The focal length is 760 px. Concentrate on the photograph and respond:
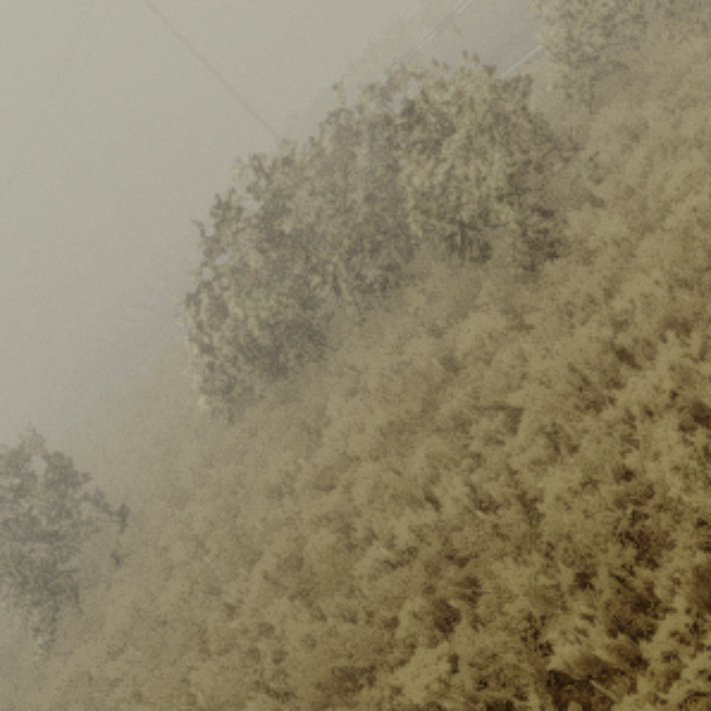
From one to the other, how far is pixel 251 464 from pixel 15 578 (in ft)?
19.9

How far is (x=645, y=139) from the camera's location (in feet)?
33.4

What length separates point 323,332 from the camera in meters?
14.9

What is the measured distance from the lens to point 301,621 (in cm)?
918

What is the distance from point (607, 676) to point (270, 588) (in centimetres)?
541

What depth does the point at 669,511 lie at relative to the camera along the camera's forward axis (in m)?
5.57

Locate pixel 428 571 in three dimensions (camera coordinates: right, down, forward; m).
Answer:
(0.75, 2.17, 7.61)

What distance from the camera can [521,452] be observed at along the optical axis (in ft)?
25.9

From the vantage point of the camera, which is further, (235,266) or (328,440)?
(235,266)

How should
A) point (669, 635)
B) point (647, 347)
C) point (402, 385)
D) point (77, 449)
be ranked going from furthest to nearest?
1. point (77, 449)
2. point (402, 385)
3. point (647, 347)
4. point (669, 635)

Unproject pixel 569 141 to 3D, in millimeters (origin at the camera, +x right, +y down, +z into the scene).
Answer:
(3430, -3403, 11909)

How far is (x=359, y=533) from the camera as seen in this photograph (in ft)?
30.3

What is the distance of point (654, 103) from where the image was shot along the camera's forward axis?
10177mm

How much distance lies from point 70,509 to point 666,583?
13397mm

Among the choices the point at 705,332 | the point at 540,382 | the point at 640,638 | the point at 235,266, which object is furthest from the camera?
the point at 235,266

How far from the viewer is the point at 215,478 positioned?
1457 cm

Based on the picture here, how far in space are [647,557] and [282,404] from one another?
9938 millimetres

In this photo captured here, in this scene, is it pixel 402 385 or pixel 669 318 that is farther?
pixel 402 385

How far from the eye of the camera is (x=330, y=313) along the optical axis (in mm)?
15032

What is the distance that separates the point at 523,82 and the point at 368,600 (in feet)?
24.1

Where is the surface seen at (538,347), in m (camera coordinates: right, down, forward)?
(2.18, -0.10, 8.85)

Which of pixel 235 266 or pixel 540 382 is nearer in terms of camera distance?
pixel 540 382
